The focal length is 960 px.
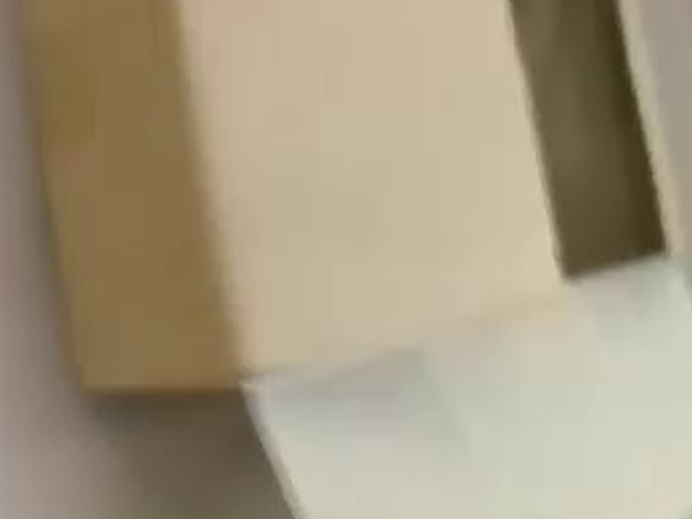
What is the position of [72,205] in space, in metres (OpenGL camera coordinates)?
(-0.103, 0.021, -0.353)

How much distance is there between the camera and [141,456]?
38.5 centimetres

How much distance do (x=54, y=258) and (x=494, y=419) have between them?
186 millimetres

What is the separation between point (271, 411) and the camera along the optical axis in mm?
308

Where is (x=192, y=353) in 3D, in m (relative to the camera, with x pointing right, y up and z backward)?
(-0.050, -0.030, -0.309)

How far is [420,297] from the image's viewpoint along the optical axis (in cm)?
32.0

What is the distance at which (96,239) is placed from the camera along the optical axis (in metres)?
0.342

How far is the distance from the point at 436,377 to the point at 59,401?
0.481 ft

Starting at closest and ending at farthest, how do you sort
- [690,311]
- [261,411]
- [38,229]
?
[261,411] < [38,229] < [690,311]

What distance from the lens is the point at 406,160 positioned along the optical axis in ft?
1.080

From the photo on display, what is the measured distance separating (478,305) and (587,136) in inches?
11.27

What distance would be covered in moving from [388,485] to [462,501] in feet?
0.114

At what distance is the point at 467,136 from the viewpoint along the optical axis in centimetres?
34.2

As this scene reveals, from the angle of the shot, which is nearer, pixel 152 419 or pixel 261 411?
pixel 261 411

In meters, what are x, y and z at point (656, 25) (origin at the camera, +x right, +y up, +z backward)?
(0.284, 0.217, -0.838)

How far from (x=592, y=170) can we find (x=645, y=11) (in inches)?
12.79

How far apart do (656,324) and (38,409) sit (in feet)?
1.044

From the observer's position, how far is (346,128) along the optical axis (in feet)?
1.056

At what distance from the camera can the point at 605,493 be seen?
0.400 metres

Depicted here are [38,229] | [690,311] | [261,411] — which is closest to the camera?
[261,411]

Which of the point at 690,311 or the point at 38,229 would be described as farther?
the point at 690,311

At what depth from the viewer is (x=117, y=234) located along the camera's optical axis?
13.08 inches

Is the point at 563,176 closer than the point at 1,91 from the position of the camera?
No
